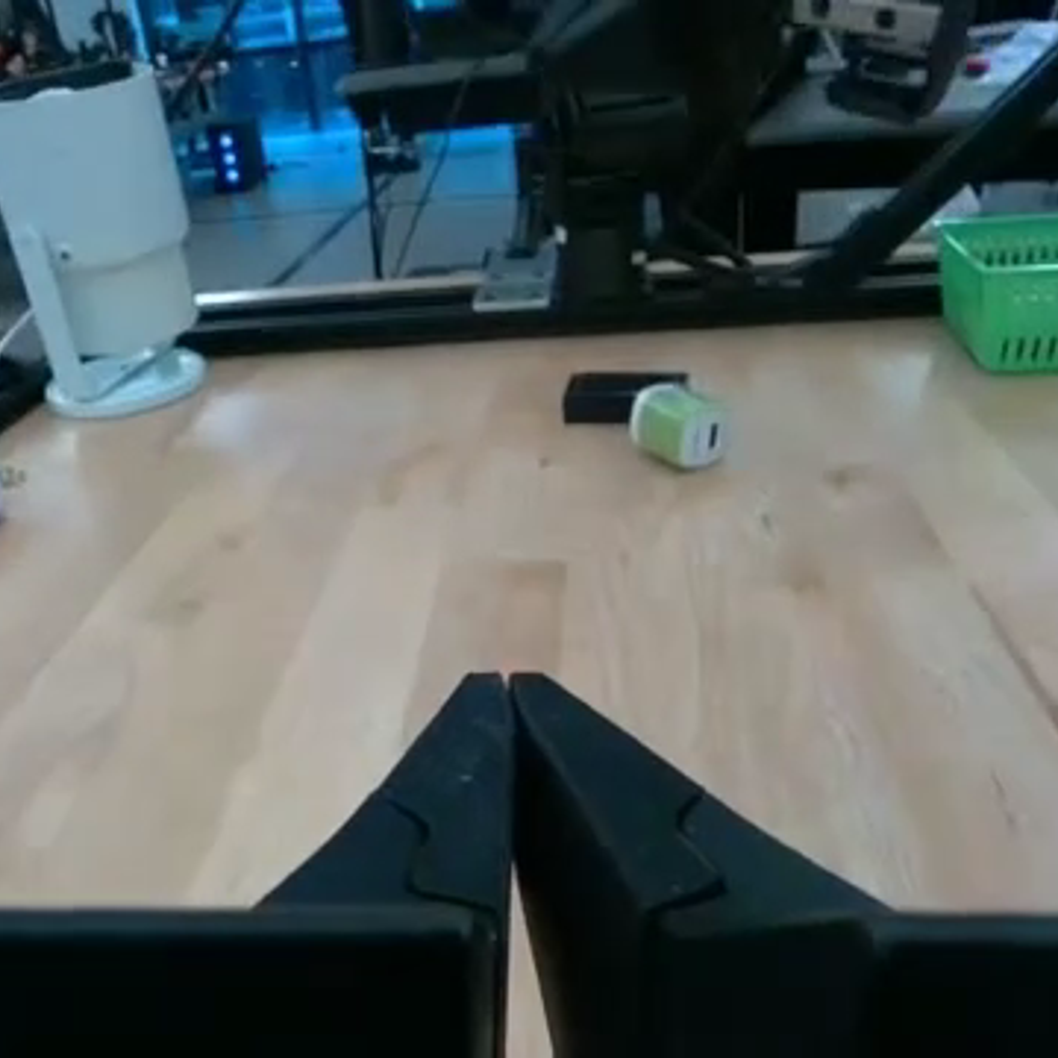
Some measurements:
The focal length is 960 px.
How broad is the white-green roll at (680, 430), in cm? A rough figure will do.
4

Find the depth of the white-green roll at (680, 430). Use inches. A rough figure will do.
17

